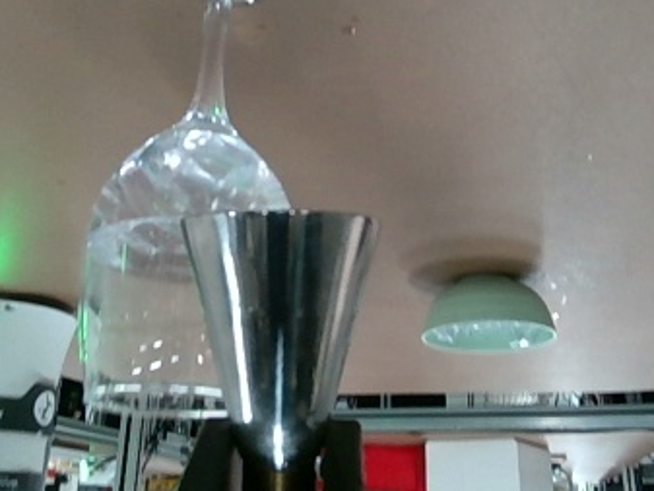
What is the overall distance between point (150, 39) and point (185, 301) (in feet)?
0.627

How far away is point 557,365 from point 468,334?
456mm

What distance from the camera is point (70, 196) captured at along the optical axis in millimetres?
584

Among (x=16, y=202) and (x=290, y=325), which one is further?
(x=16, y=202)

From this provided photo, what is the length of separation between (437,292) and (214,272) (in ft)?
2.285

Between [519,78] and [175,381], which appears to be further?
[519,78]

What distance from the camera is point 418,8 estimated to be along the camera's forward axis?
359 millimetres

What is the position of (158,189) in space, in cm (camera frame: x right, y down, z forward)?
(-5.8, -1.9, 25.7)

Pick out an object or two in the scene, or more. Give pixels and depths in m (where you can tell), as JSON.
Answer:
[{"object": "glass", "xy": [136, 276]}, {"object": "jigger", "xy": [280, 317], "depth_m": 0.132}]

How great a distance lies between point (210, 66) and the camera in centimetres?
30.5

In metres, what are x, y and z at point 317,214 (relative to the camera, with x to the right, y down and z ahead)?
(-0.002, -0.005, 0.130)

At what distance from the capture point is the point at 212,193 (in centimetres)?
26.2

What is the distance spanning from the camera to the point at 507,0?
1.153 feet

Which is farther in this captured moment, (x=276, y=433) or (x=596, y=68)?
(x=596, y=68)

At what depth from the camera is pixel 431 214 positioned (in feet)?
1.985

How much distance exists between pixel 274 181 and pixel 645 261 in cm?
52.8

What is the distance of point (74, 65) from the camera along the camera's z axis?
1.348 feet

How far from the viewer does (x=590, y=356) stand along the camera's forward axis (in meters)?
1.102
